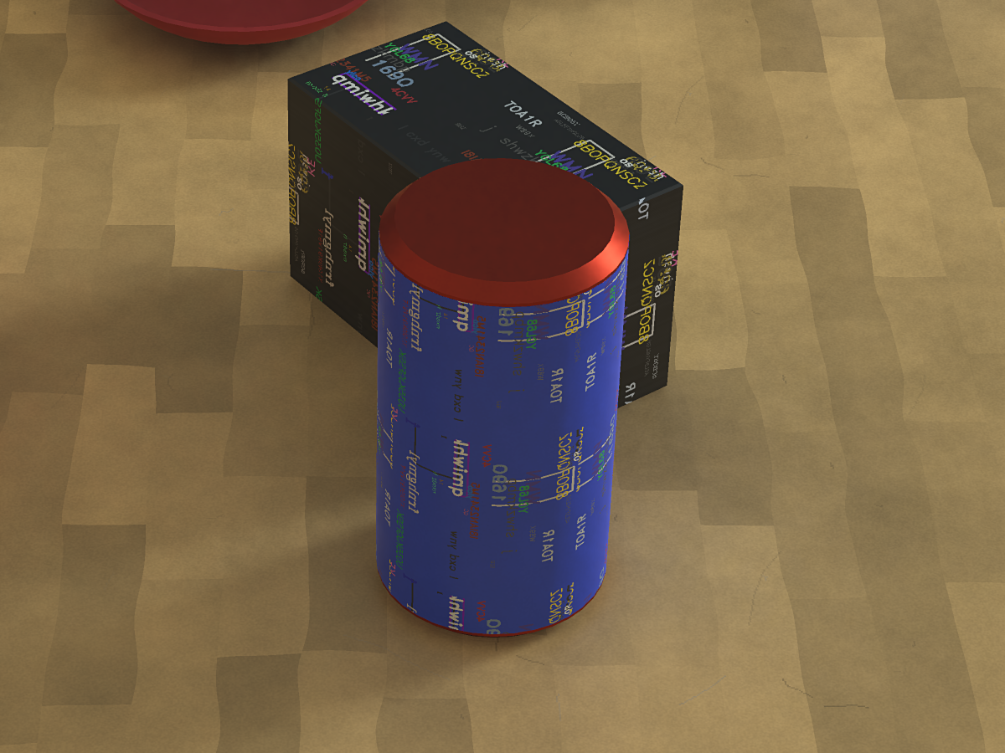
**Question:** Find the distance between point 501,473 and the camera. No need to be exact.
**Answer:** About 786 mm from the camera.

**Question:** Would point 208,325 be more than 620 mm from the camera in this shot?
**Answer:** Yes.

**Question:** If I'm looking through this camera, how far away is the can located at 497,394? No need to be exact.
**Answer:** About 770 mm from the camera.

